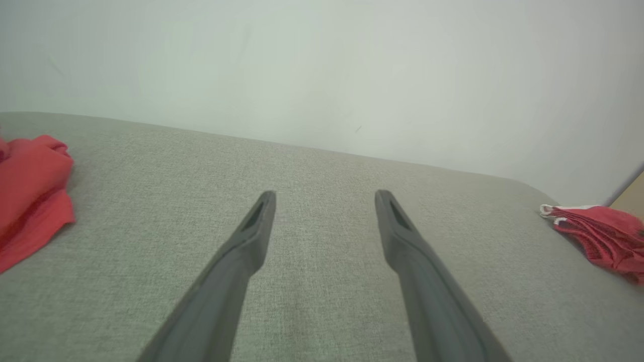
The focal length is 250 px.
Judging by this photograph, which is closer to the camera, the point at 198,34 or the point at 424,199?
the point at 424,199

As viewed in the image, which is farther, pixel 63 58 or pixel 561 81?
pixel 561 81

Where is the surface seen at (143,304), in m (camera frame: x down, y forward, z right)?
(0.069, 0.145, -0.109)

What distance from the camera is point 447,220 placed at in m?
0.304

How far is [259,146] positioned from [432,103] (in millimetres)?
443

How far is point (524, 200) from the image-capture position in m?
0.447

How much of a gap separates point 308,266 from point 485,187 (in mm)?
401

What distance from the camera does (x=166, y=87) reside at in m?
0.452

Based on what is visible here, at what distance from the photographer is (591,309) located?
0.245m

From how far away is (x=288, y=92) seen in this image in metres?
0.503

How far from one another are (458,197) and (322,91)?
0.335 metres

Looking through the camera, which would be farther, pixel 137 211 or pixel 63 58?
pixel 63 58

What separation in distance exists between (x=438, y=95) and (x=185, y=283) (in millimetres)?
621

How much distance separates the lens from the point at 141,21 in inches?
15.42

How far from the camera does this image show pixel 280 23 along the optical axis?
1.426 ft

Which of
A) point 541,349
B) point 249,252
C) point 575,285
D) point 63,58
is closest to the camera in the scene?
point 249,252

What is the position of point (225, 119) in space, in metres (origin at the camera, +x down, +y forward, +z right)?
(-0.150, 0.507, -0.202)

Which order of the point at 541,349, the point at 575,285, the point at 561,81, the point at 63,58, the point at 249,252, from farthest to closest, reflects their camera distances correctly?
the point at 561,81 → the point at 63,58 → the point at 575,285 → the point at 541,349 → the point at 249,252

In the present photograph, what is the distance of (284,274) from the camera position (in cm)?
18.5

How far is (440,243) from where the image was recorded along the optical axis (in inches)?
10.40

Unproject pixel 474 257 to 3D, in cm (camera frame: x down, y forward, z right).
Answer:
(7.1, 25.8, 16.2)

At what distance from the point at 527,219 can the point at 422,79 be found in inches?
13.95

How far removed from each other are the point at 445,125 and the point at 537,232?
358mm
